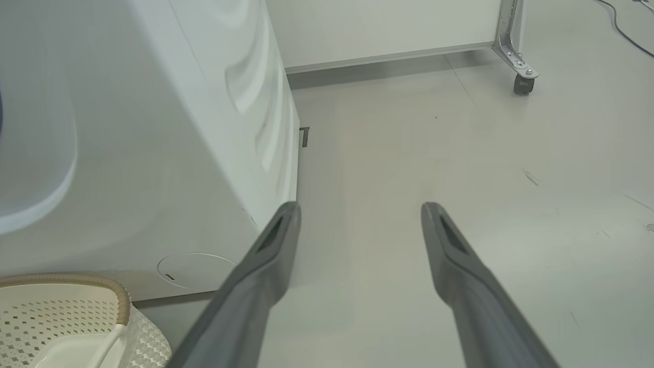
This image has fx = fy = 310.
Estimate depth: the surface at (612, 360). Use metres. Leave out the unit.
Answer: 0.334
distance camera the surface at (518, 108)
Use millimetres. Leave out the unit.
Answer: 679
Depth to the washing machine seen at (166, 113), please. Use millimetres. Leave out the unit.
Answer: 242
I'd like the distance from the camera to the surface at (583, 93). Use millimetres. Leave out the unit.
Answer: 682
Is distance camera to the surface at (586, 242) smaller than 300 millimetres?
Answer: nope
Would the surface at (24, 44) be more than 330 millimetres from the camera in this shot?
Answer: nope
